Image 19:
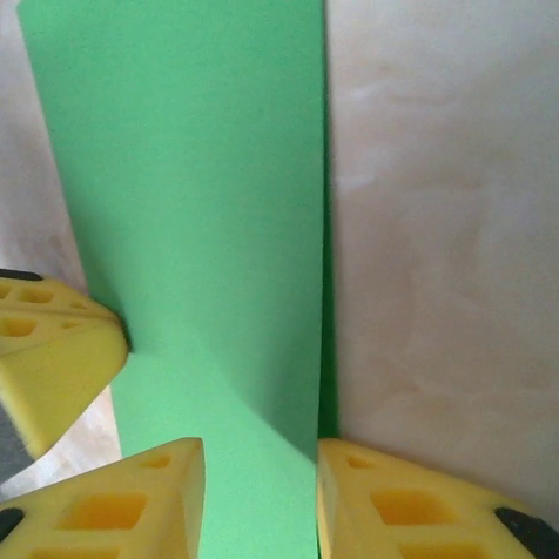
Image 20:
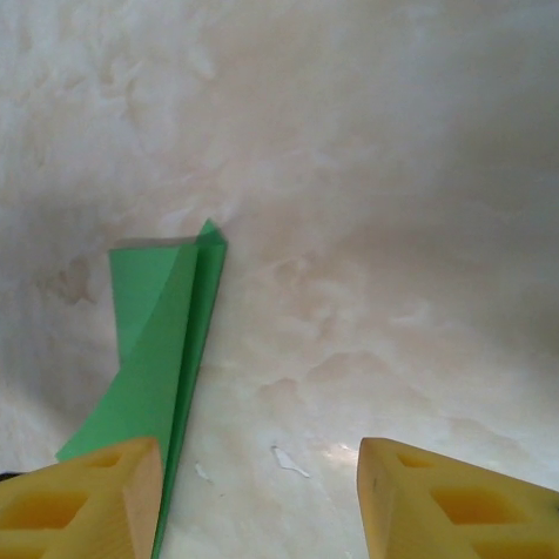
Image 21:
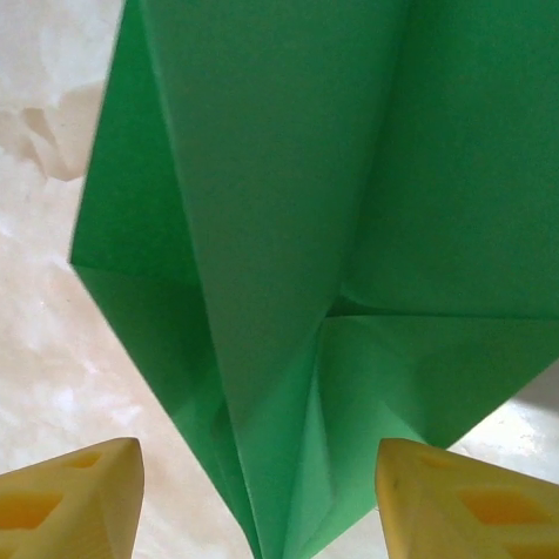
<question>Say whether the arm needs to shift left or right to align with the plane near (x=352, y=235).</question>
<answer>right</answer>
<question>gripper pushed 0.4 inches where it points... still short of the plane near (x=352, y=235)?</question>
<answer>yes</answer>
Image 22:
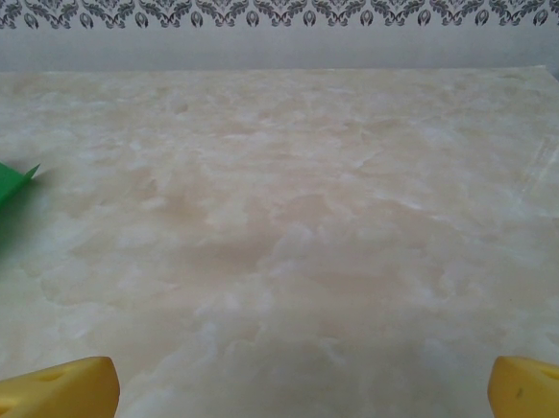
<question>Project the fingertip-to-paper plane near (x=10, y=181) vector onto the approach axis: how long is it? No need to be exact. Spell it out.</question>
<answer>seven inches</answer>
